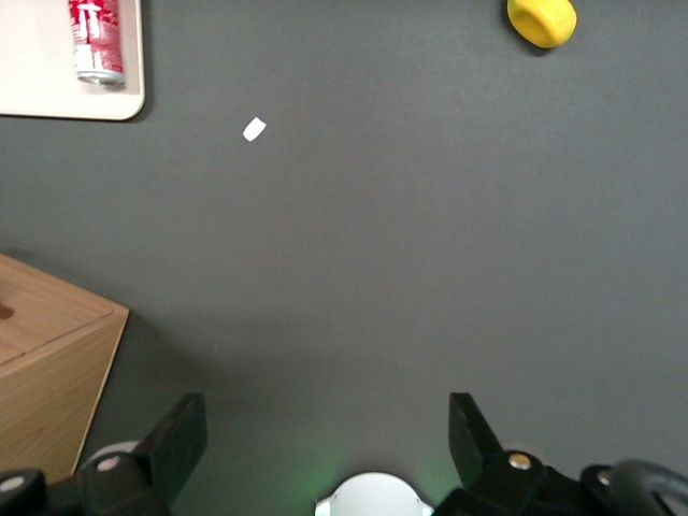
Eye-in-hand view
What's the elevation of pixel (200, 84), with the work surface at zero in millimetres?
0
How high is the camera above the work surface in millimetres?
557
